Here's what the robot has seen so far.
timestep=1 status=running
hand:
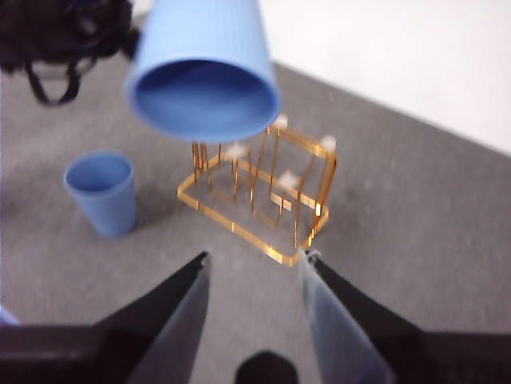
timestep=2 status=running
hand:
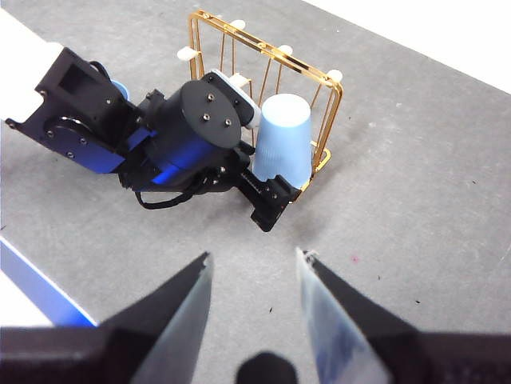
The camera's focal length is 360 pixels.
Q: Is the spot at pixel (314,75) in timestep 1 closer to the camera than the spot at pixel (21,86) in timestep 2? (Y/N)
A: N
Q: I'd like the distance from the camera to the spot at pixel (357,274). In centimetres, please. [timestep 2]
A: Roughly 46.3cm
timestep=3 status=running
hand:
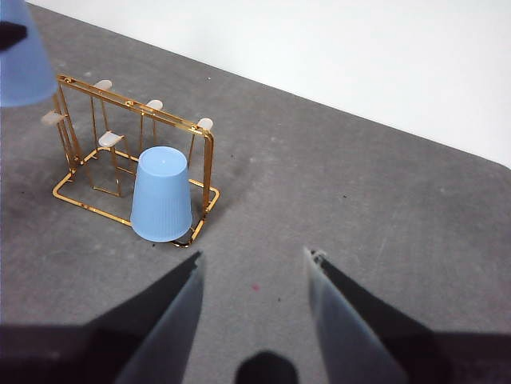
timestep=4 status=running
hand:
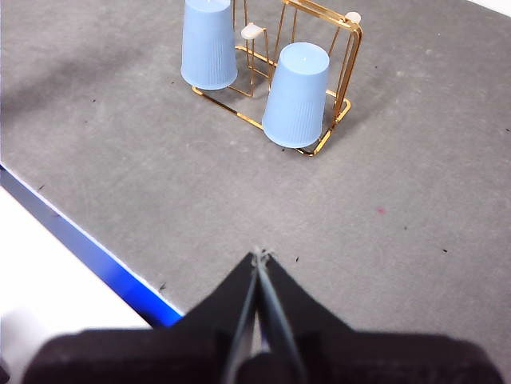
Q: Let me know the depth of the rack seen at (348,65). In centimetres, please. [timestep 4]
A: Roughly 44.0cm
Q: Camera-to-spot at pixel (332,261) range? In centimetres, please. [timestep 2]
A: Roughly 47.1cm
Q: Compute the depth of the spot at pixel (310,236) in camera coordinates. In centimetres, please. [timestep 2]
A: Roughly 48.8cm
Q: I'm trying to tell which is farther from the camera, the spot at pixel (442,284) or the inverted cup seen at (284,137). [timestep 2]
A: The spot at pixel (442,284)
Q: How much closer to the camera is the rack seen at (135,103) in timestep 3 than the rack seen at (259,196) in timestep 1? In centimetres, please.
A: 15.0cm
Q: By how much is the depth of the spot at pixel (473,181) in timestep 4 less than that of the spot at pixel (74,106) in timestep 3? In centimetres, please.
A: 17.7cm
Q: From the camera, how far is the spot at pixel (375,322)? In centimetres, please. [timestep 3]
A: Roughly 8.3cm
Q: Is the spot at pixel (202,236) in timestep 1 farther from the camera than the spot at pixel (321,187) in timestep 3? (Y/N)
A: N
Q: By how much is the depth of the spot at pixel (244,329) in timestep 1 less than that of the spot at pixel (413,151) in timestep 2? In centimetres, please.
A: 14.8cm
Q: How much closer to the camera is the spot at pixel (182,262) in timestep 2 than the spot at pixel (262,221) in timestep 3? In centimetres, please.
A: 14.1cm
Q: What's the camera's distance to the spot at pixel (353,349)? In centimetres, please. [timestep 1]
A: Roughly 8.5cm
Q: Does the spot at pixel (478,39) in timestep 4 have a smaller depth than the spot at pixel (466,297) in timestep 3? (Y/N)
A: N
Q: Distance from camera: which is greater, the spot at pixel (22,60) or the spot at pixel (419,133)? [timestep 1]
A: The spot at pixel (419,133)
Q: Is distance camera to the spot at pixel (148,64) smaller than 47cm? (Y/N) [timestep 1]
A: Y
